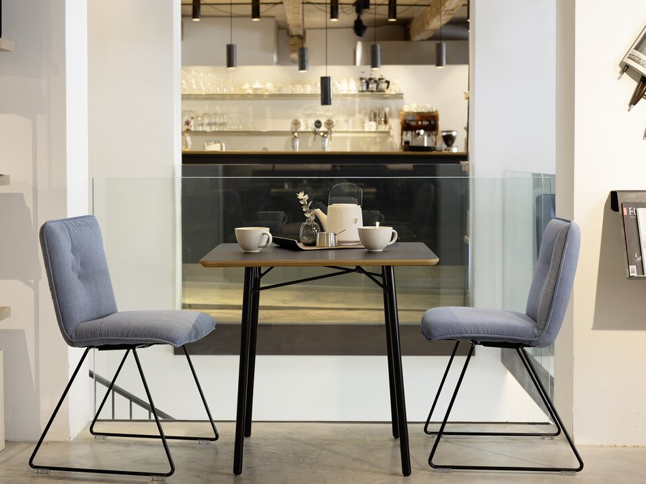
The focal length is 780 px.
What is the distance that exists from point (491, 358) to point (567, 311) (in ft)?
3.11

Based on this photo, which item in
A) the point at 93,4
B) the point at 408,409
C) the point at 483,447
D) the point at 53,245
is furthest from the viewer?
the point at 93,4

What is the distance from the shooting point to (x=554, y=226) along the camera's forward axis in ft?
9.60

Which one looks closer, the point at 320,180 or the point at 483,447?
the point at 483,447

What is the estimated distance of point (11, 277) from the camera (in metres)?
3.14

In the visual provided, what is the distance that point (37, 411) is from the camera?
3.16 meters

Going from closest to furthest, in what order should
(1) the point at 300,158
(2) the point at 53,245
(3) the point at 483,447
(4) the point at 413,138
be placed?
1. (2) the point at 53,245
2. (3) the point at 483,447
3. (1) the point at 300,158
4. (4) the point at 413,138

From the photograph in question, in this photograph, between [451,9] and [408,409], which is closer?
[408,409]

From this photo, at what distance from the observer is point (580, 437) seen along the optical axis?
323 centimetres

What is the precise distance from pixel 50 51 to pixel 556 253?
2.08 m

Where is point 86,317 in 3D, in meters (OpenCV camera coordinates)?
(-0.87, 0.28, 2.85)

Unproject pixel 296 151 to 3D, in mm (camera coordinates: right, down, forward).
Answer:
(-275, -930, 8066)

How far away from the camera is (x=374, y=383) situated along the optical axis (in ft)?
13.0

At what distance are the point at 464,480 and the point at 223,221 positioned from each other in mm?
1898

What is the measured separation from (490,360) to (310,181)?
1.32 meters

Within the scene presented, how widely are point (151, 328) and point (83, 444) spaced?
81 cm

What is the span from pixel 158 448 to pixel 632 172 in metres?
2.17

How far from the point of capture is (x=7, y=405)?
10.4 ft

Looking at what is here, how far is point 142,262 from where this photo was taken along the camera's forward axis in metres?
3.88

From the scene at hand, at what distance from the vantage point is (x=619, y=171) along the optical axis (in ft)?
10.4

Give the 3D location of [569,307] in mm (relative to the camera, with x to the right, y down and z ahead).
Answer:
(994, 263, 3222)

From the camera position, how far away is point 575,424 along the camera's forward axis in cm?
323

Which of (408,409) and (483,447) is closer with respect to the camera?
(483,447)
